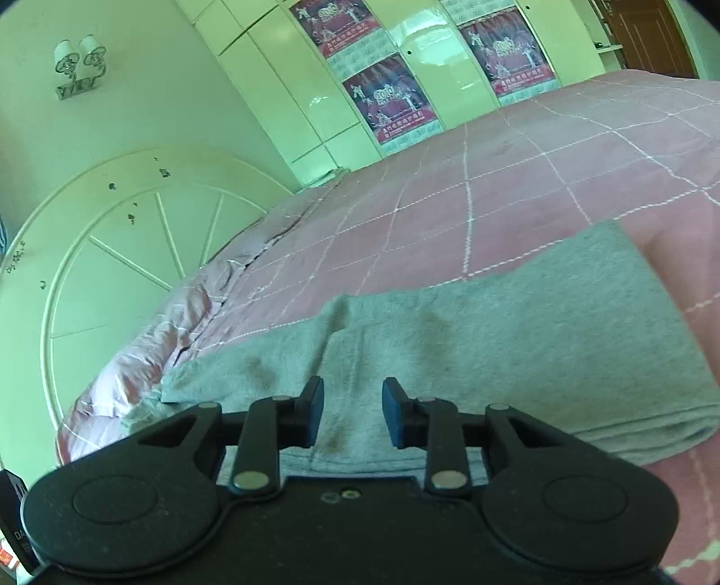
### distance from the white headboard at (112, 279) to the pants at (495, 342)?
1.176 m

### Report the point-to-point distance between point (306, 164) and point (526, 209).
1.898 m

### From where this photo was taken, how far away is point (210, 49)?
1.579 m

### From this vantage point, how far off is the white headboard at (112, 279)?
0.934 m

